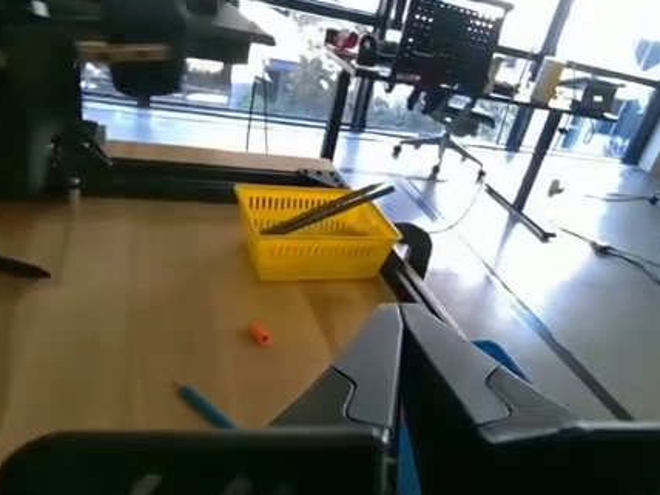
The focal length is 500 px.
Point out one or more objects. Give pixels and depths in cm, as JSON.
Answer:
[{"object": "yellow bin", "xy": [316, 236], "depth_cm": 47.1}]

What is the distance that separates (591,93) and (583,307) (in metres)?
1.168

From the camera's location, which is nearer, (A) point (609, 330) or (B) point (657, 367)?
(B) point (657, 367)

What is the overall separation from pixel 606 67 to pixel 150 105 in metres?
3.745

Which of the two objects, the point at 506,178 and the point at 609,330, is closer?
the point at 609,330

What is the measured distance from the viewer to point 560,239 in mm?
2946

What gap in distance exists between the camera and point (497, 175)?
3643mm

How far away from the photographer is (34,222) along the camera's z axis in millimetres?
492

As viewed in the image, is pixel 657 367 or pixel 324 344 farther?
pixel 657 367

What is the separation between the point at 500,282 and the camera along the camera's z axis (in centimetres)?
233.4

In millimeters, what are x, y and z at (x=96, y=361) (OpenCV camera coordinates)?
(-164, 80, 360)

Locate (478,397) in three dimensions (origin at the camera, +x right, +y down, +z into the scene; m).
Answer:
(0.020, 0.020, 0.065)

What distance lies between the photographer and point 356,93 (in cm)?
361.5

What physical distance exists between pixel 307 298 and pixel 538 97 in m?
2.536

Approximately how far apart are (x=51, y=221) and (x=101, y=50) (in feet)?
0.960

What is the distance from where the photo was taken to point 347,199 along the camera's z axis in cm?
55.9

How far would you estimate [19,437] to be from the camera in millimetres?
300

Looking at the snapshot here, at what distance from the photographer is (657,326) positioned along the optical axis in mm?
2276
